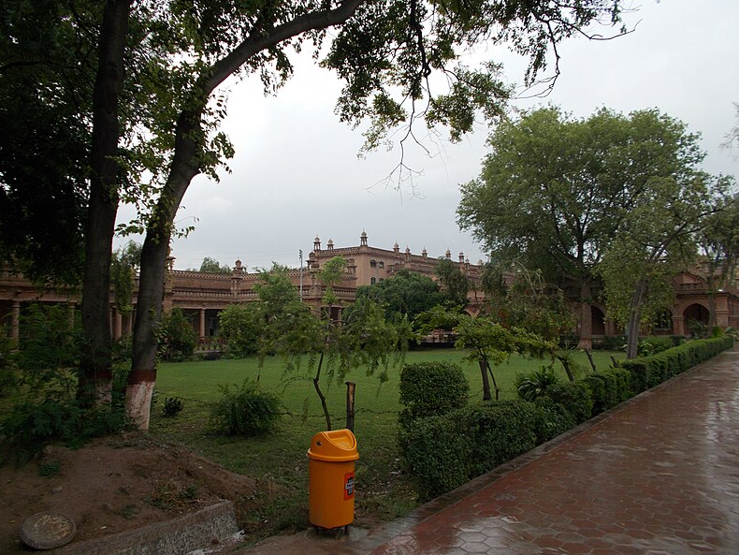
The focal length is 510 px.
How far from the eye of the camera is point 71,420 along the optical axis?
19.5ft

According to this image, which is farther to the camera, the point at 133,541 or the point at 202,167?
the point at 202,167

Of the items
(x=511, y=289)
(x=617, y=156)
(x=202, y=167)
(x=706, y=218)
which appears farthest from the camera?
(x=617, y=156)

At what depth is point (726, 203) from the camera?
18.6 meters

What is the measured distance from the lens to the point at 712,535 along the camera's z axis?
14.9 ft

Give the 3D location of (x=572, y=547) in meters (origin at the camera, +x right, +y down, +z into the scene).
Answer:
(1.70, 2.25, 4.28)

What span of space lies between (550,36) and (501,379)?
474 inches

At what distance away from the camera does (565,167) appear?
3125 cm

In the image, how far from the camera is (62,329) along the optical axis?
649cm

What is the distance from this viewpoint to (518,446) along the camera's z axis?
7202 millimetres

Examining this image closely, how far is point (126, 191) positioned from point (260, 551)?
5275mm

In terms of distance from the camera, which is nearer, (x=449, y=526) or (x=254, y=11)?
(x=449, y=526)

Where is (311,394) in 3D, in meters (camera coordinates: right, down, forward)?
(-1.63, 3.26, 14.24)

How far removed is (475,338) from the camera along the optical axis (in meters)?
8.24

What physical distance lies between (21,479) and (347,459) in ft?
11.1

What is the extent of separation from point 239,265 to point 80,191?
3358cm

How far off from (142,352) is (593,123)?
30.9 metres

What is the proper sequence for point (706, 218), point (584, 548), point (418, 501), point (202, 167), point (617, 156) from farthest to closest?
point (617, 156)
point (706, 218)
point (202, 167)
point (418, 501)
point (584, 548)

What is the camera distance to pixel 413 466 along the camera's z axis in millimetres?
5527

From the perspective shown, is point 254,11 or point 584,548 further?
point 254,11

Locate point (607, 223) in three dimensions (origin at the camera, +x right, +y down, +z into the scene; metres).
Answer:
(14.27, -3.25, 30.70)

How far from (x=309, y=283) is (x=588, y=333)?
22.1 metres

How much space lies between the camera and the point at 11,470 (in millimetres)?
5277
